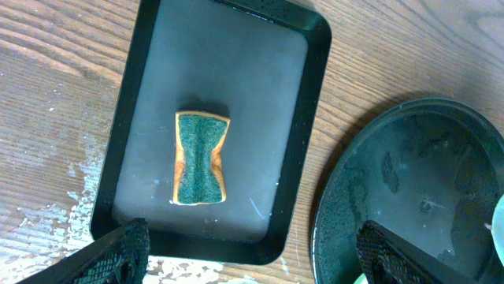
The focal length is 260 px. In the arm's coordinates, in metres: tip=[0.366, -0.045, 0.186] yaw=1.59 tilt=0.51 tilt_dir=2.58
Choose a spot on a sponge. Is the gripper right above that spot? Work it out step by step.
Sponge: at (201, 126)
Where the gripper would land: (204, 170)
Error right in the picture ≈ -0.003 m
Error up in the picture ≈ 0.043 m
Picture right, in the arm's axes = (cos(yaw), sin(yaw)) = (cos(1.59), sin(1.59)) = (-0.019, 1.000)
Picture up, in the arm's axes = (-sin(yaw), cos(yaw)) = (-1.000, -0.019)
Move = error right * picture right + error up * picture up = -0.003 * (-0.019, 1.000) + 0.043 * (-1.000, -0.019) = (-0.043, -0.004) m
Goal = tip + move = (0.366, -0.045) + (-0.043, -0.004) = (0.323, -0.049) m
Distance to move = sqrt((-0.043)^2 + (-0.004)^2) = 0.043 m
Lined up (within 0.02 m)? 0.043 >= 0.02, so no
